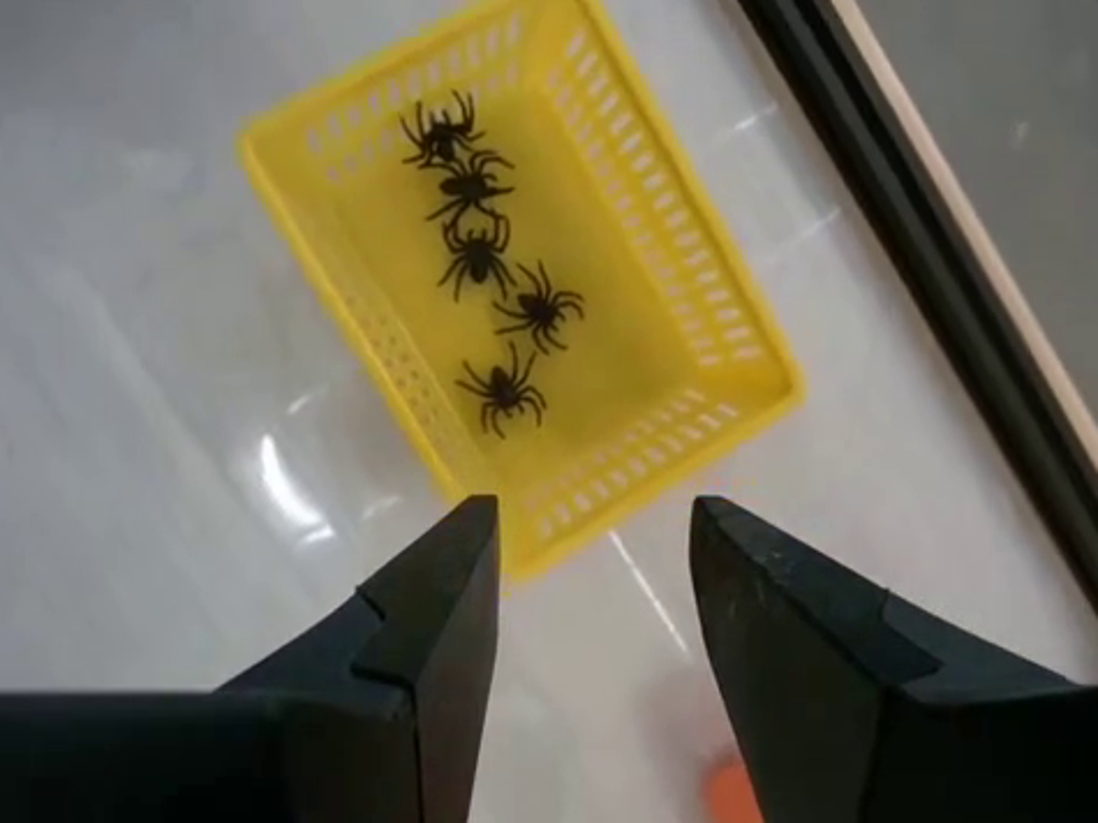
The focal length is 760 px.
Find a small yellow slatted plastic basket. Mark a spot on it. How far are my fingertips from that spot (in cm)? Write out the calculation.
Where the fingertips would meet: pixel (616, 541), depth ≈ 10.9 cm
Small yellow slatted plastic basket: pixel (715, 304), depth ≈ 24.9 cm
Ahead = object depth - fingertip depth = 24.9 - 10.9 = 14.0 cm
Right of the fingertips ≈ 4.6 cm
Down from the fingertips ≈ -5.5 cm
Straight-line distance = √(ahead² + right² + down²) = √(14.0² + 4.6² + (-5.5)²) = 15.7 cm
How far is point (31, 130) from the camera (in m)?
0.252
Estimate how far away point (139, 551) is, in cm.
26.2
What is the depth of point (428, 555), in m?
0.084
